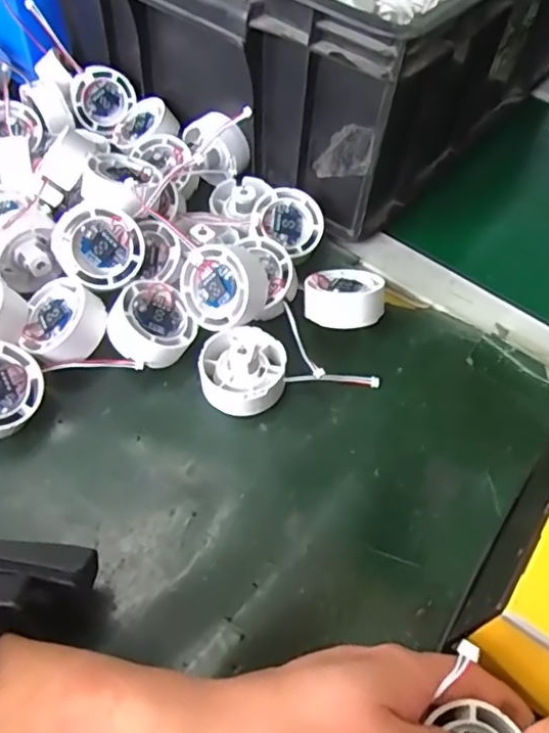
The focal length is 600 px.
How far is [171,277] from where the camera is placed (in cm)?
40.1

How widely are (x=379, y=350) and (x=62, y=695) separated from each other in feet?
0.921

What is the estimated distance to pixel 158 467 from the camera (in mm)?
353

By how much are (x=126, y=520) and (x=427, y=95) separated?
1.128 feet

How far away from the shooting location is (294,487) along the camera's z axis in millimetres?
346

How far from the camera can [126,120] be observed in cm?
51.6

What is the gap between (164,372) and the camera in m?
0.391

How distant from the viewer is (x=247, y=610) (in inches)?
11.92

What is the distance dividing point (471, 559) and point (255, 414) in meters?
0.147

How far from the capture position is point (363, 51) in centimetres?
36.2

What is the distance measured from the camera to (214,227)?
446 millimetres

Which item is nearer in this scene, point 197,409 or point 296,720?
point 296,720

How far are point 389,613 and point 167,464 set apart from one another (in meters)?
0.146

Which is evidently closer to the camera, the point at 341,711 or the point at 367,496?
the point at 341,711

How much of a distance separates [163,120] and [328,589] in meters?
0.387

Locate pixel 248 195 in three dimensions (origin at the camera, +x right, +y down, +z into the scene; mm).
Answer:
(-20, -132, 460)

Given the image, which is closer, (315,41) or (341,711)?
(341,711)

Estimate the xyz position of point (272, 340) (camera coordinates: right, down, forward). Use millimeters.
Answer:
(-1, -17, 395)

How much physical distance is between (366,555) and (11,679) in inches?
7.08

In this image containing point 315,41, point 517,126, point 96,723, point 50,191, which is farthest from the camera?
point 517,126

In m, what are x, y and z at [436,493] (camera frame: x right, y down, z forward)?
(0.094, 0.073, 0.353)

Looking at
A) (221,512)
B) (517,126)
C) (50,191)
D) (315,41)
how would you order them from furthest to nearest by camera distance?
(517,126) → (50,191) → (315,41) → (221,512)

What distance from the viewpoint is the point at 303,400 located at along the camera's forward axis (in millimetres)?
390
